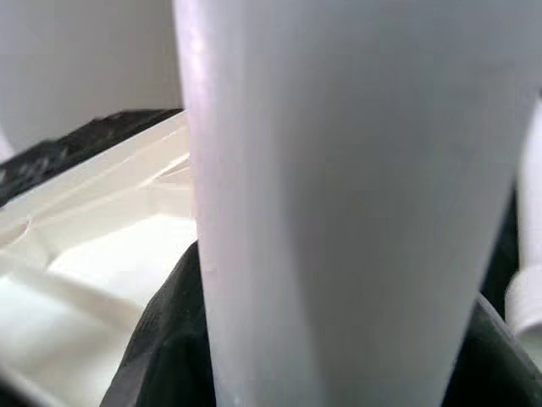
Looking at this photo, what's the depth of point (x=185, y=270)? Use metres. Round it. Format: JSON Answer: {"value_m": 0.07}
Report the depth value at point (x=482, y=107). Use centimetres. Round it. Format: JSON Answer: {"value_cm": 8}
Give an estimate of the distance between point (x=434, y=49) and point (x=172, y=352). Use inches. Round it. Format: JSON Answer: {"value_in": 2}
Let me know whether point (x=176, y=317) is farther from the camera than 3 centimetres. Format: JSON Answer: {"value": true}
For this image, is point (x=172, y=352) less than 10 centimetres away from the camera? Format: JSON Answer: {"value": true}
